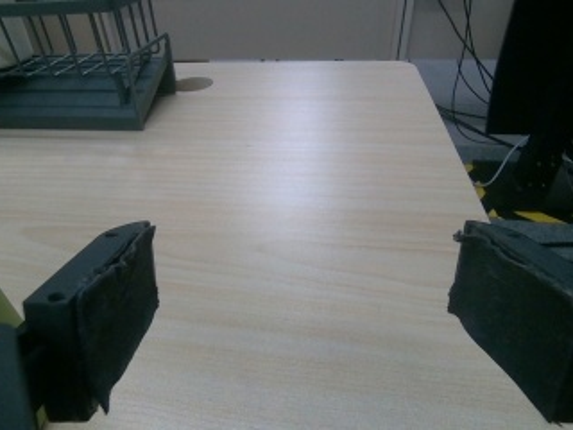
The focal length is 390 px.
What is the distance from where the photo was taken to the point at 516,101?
1.29 meters

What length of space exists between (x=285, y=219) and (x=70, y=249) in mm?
124

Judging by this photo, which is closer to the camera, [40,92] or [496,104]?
[40,92]

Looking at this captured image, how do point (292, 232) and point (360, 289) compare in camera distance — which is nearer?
point (360, 289)

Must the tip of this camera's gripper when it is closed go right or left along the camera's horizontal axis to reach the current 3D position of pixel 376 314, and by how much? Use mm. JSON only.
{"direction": "right", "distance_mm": 37}

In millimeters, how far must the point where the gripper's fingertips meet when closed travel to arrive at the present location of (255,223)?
119

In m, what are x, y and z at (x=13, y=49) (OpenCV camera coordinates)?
(-0.231, -0.140, 0.316)

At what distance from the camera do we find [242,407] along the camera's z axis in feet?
0.47

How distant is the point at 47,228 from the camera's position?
22.9cm

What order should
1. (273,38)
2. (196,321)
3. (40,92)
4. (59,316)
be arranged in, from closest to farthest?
(59,316)
(196,321)
(40,92)
(273,38)

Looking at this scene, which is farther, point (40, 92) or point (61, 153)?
point (40, 92)

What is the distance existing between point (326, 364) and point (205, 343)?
0.169 ft

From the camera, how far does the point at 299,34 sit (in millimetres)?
1500

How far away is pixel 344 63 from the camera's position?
482mm

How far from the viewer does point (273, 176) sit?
0.27 m

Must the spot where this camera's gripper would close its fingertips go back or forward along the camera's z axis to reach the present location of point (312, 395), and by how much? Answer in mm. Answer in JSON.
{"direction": "forward", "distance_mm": 33}

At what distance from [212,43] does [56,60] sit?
1291 mm

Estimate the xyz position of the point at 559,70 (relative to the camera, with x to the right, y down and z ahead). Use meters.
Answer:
(0.796, -0.421, 1.167)

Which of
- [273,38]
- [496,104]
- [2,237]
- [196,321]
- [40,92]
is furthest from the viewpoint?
[273,38]

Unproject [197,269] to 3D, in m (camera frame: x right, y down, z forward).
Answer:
(-0.046, 0.028, 0.200)

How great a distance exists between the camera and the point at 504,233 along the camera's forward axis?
0.09 meters

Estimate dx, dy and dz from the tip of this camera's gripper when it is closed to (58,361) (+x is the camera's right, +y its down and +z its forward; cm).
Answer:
(-4.1, 1.7, -5.1)

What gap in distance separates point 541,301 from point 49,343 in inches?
3.35

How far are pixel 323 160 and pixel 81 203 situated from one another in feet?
0.56

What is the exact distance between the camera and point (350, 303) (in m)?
0.18

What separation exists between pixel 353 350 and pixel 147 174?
0.19 metres

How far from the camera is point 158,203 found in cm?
24.9
